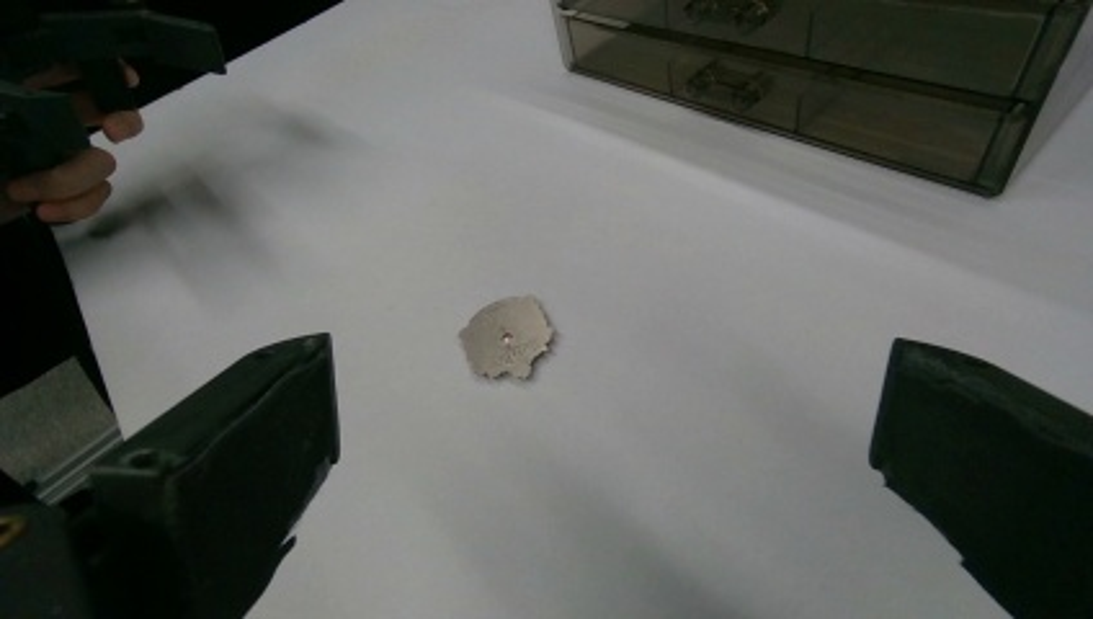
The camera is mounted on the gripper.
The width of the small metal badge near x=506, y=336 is 3.3 centimeters.
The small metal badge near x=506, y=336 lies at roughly 22.0 centimeters from the camera.
